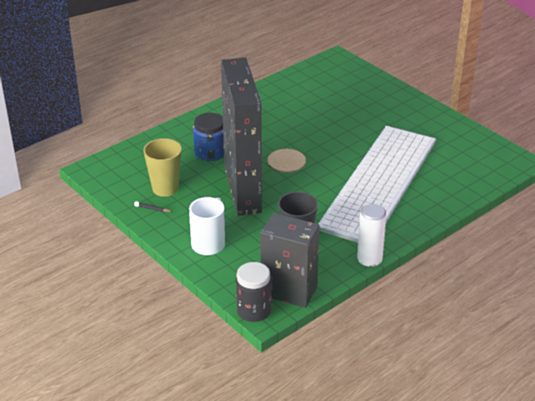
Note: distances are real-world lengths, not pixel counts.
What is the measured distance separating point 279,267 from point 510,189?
66.0cm

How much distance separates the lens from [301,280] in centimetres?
204.8

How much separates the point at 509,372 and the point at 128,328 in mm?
1156

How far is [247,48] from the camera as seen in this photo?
14.891 ft

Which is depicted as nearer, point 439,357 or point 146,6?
point 439,357

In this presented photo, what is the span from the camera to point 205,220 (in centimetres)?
216.0

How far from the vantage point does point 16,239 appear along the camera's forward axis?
3.531 meters

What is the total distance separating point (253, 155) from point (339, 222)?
0.796 feet

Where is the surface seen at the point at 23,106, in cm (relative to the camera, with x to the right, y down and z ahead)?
(-90.4, -34.9, 384.9)

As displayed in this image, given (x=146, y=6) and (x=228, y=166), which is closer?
(x=228, y=166)

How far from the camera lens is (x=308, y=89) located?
2737mm

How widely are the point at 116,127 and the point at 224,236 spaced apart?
1935 mm

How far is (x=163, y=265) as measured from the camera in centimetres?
222.2

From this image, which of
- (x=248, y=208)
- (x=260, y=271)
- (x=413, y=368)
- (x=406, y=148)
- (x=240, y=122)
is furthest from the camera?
(x=413, y=368)

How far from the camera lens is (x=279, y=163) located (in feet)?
8.111

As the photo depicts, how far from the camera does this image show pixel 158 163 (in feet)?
7.566

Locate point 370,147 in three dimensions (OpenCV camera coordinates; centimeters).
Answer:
(25.2, -12.9, 253.0)
